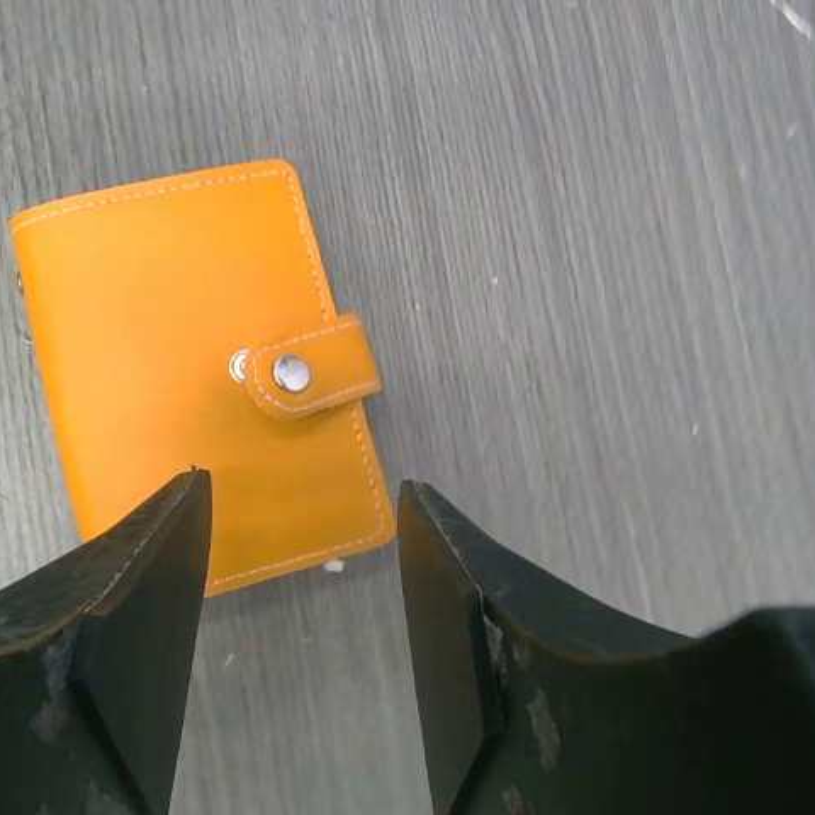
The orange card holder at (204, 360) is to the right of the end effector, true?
no
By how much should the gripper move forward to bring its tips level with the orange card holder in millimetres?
44 millimetres
